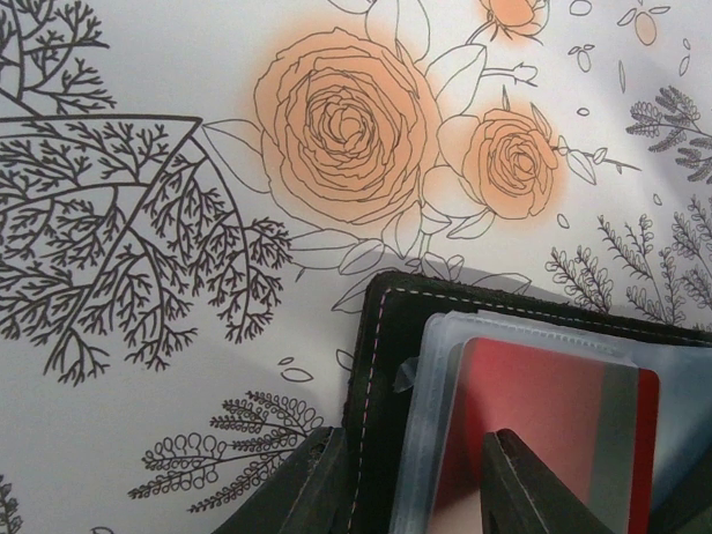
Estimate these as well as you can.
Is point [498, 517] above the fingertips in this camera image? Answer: no
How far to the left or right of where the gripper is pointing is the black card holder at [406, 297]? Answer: left 0.002m
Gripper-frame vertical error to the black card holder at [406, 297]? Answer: up 0.024m
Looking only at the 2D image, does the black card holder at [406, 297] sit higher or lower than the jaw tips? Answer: higher
